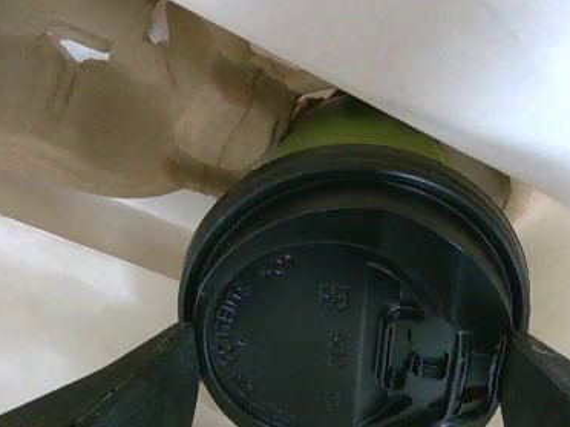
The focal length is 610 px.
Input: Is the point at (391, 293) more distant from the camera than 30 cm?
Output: no
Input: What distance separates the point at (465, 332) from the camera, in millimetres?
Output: Depth: 126 mm.
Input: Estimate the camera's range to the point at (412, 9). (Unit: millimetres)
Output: 155 mm from the camera.
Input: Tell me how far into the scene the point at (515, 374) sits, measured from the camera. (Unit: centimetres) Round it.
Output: Estimated at 12 cm.
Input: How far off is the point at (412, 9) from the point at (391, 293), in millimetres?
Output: Somewhere around 75 mm.
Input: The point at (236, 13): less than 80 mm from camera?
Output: no
